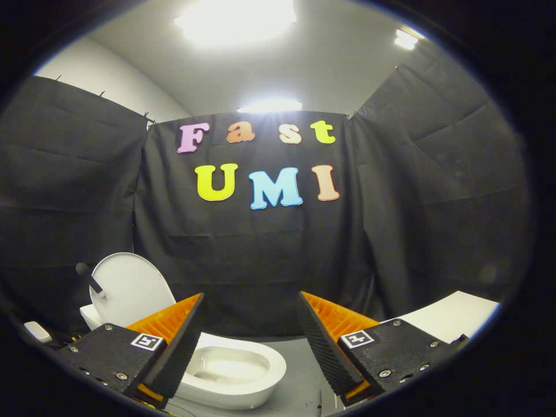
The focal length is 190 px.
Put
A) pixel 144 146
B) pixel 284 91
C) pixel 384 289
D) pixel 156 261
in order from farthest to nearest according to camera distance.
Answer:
pixel 284 91, pixel 144 146, pixel 156 261, pixel 384 289

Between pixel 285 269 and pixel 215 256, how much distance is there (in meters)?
0.441

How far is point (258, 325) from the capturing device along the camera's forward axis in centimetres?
99.5

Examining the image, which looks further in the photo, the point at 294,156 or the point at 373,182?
the point at 294,156

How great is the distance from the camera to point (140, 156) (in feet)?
4.011

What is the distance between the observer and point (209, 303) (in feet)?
3.289

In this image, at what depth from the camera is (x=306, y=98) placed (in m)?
2.433

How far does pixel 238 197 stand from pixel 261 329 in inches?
40.43

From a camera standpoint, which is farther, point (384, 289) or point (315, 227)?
point (315, 227)

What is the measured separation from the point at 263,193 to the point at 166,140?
1.002 m

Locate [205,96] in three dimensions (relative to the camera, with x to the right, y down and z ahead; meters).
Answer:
(-0.996, -1.945, 2.207)

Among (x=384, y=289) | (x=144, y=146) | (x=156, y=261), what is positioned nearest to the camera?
(x=384, y=289)

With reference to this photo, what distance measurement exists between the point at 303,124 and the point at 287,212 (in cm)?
88.8

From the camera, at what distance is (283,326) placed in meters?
1.004

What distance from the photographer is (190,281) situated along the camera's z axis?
1.028 meters

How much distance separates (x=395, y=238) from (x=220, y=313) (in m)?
1.177

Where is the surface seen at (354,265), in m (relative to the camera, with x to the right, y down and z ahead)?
(0.506, 0.411, 1.107)

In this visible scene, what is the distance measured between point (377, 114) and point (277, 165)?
2.979ft

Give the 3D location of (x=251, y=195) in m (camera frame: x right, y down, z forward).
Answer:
(-0.170, -0.098, 1.224)

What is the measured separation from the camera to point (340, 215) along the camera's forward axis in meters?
1.209

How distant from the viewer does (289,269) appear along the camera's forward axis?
1.101 m

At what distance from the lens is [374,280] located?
97.8 centimetres

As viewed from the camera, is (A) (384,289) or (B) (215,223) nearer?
(A) (384,289)
